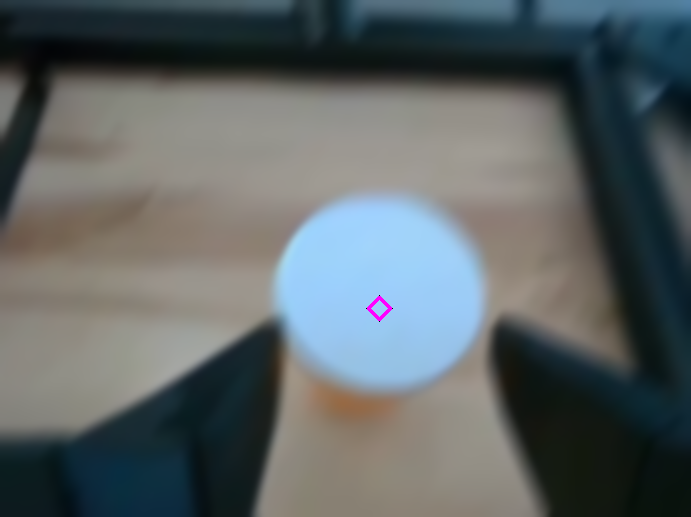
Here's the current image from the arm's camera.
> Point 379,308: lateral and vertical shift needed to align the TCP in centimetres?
You'd go 0.3 centimeters left and 0.7 centimeters up.
